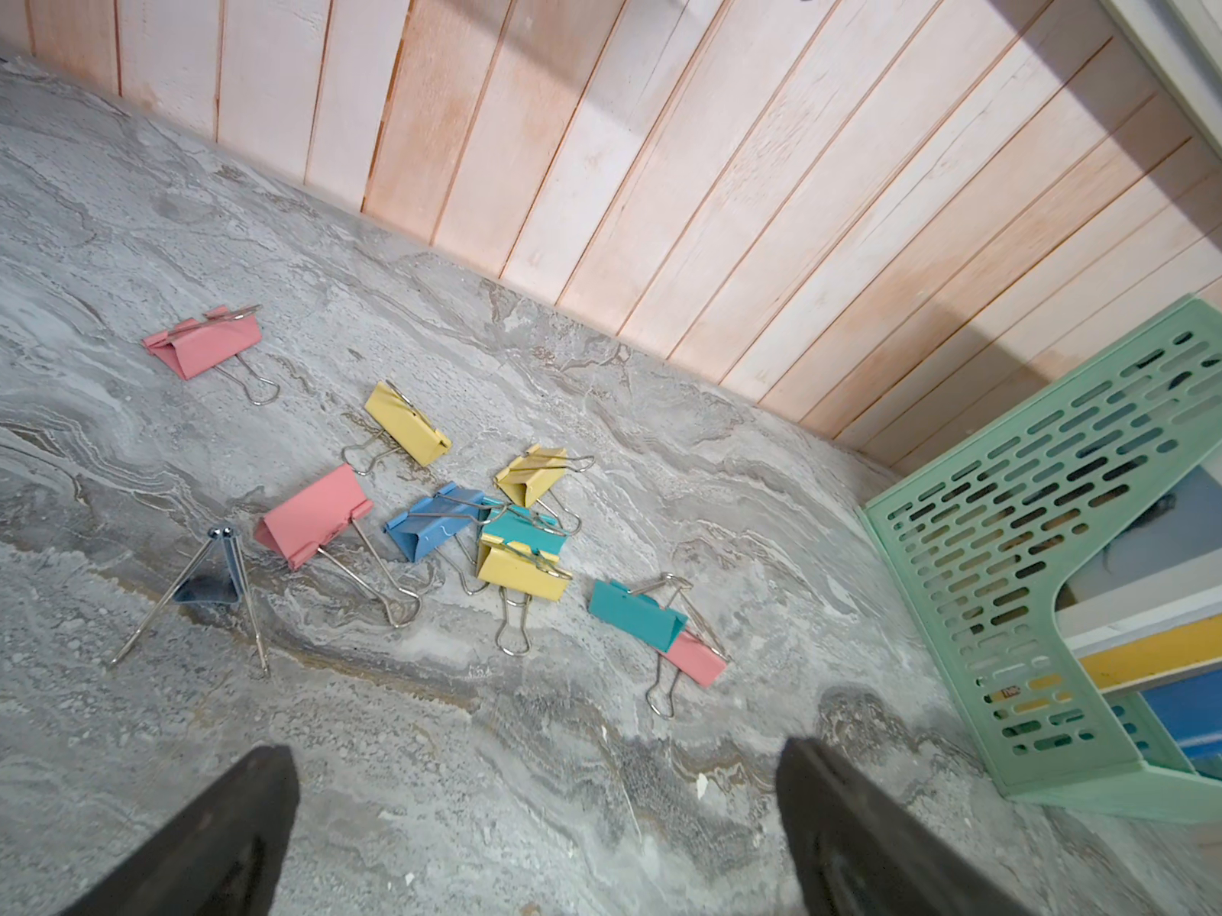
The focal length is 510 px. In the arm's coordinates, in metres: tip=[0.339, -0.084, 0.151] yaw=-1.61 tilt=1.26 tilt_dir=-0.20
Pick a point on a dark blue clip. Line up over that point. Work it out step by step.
Dark blue clip: pixel (204, 592)
Where the gripper would land: (364, 866)
Offset right in the image ≈ -0.083 m
Offset up in the image ≈ 0.075 m
Image right, in the arm's axes = (cos(yaw), sin(yaw)) = (cos(-1.61), sin(-1.61)) = (-0.039, -0.999)
Image up, in the arm's axes = (-sin(yaw), cos(yaw)) = (0.999, -0.039)
Move = offset right × image right + offset up × image up = -0.083 × (-0.039, -0.999) + 0.075 × (0.999, -0.039) = (0.078, 0.080) m
Goal = tip + move = (0.339, -0.084) + (0.078, 0.080) = (0.417, -0.004) m
Length of the move = √(0.078² + 0.080²) = 0.112 m
Lined up before moving (within 0.02 m)? 0.112 ≥ 0.02, so no
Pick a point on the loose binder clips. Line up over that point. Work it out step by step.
Loose binder clips: pixel (443, 527)
Where the gripper would land: (364, 866)
Offset right in the image ≈ 0.007 m
Offset up in the image ≈ 0.133 m
Image right, in the arm's axes = (cos(yaw), sin(yaw)) = (cos(-1.61), sin(-1.61)) = (-0.039, -0.999)
Image up, in the arm's axes = (-sin(yaw), cos(yaw)) = (0.999, -0.039)
Move = offset right × image right + offset up × image up = 0.007 × (-0.039, -0.999) + 0.133 × (0.999, -0.039) = (0.133, -0.012) m
Goal = tip + move = (0.339, -0.084) + (0.133, -0.012) = (0.472, -0.096) m
Length of the move = √(0.133² + (-0.012)²) = 0.134 m
Lined up before moving (within 0.02 m)? 0.134 ≥ 0.02, so no
